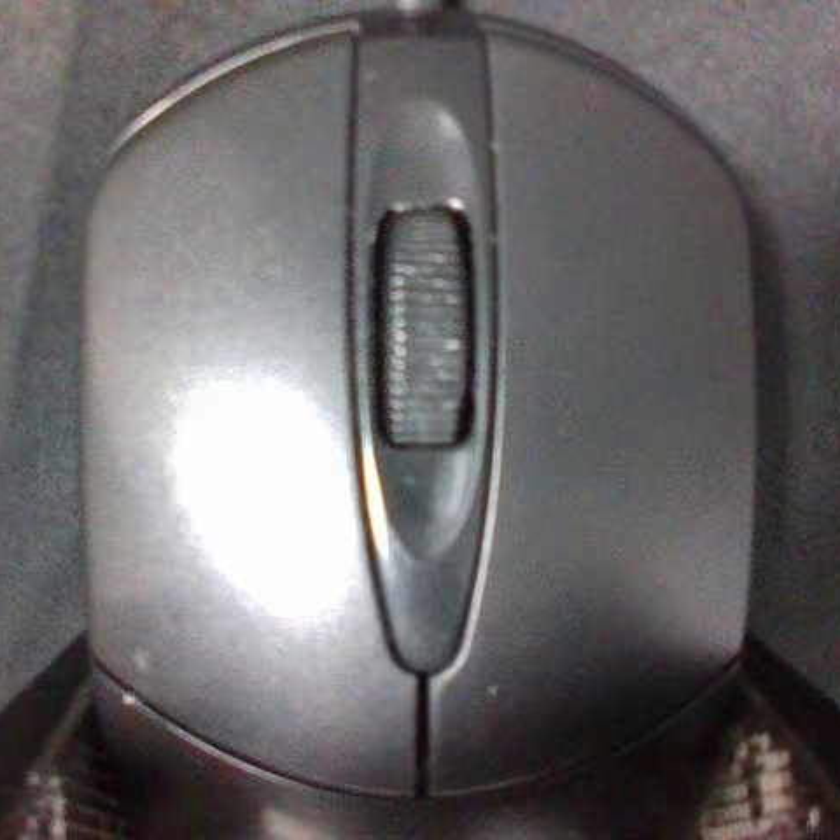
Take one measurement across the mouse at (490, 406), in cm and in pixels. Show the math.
True size ~ 6.0 cm
Edges: (83, 406), (756, 406)
Size in the image = 756 - 83 = 673 px
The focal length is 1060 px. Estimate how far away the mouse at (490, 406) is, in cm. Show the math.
Depth = focal length * true size / size in the image = 1060 * 6.0 / 673 = 9.5 cm
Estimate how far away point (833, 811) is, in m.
0.099
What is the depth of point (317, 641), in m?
0.091
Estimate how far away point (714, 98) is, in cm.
11.0
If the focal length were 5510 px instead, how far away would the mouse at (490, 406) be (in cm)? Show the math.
Depth = focal length * true size / size in the image = 5510 * 6.0 / 673 = 49.1 cm
